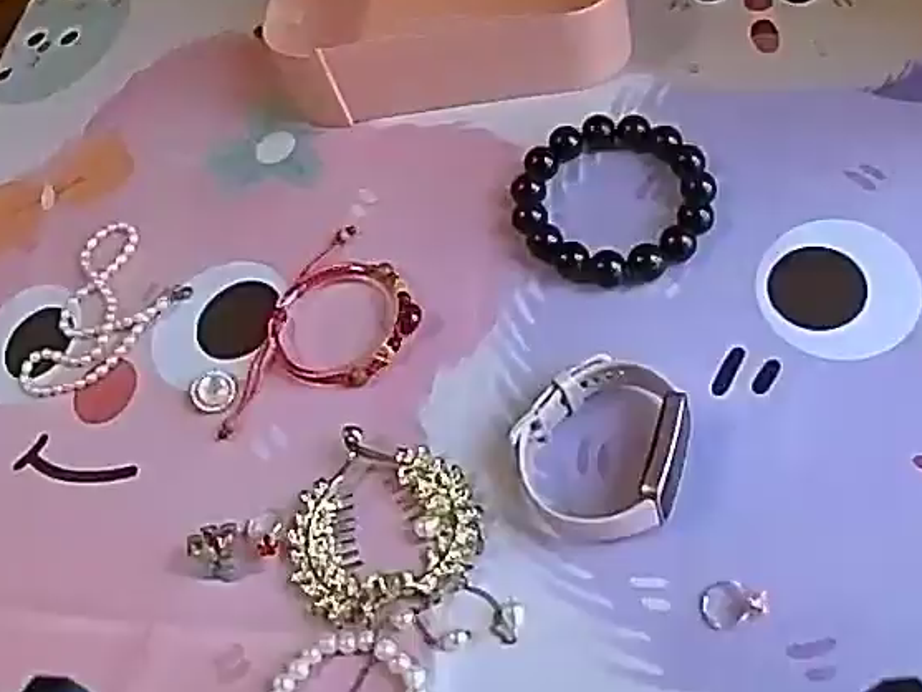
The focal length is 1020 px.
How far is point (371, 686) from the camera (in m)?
0.345
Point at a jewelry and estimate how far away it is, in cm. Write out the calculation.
Position in the image: (596, 134)
Edge pixels: (510, 201), (714, 201)
Size in the image = 714 - 510 = 204 px
Actual size ≈ 8.5 cm
Depth = focal length · actual size / size in the image = 1020 · 8.5 / 204 = 42.5 cm
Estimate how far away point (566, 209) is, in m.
0.428
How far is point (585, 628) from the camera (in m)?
0.338
